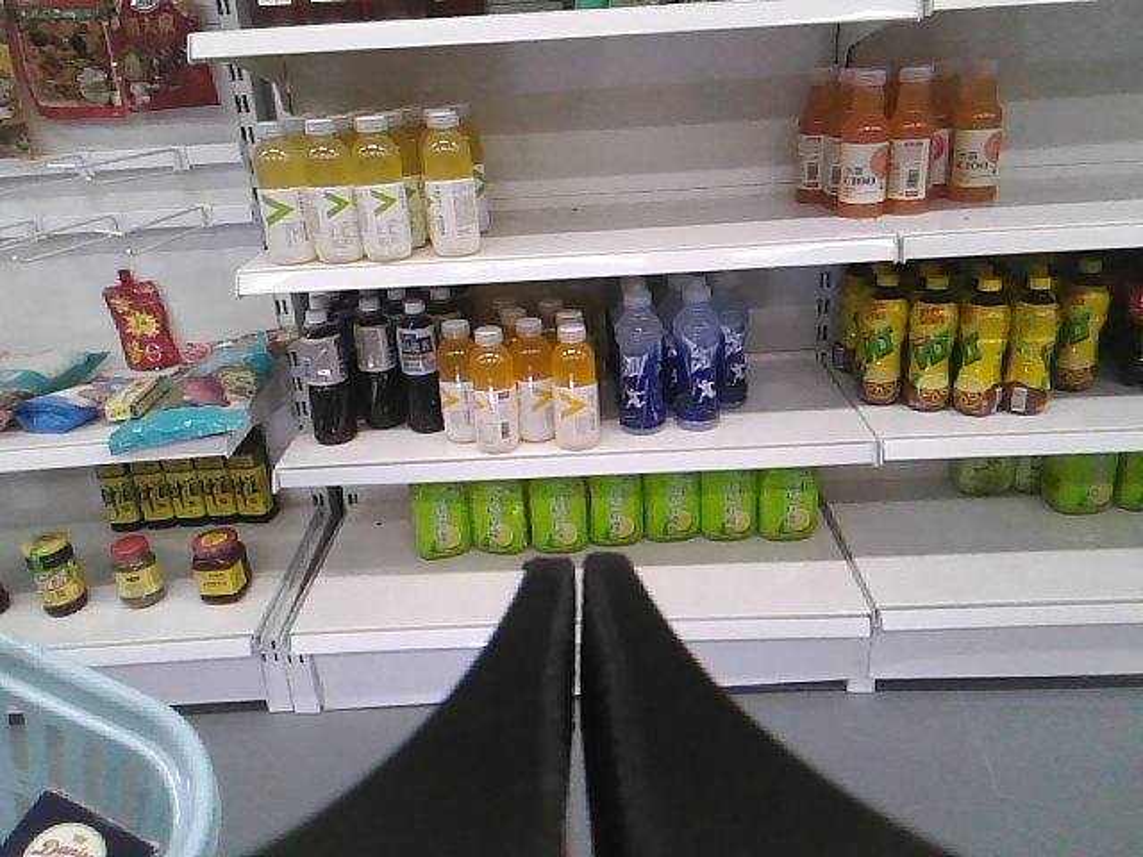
Set the gripper width for the orange drink bottle @ (867, 125): how wide is it?
[A] 13.4 cm
[B] 6.3 cm
[C] 2.9 cm
[D] 28.6 cm

[B]

How long is the orange drink bottle @ (867, 125) at its longest point?
[A] 20.0 cm
[B] 28.7 cm
[C] 13.9 cm

[A]

Between the basket and the orange drink bottle @ (867, 125), which is further from where the shot was taken?
[A] the basket
[B] the orange drink bottle

[B]

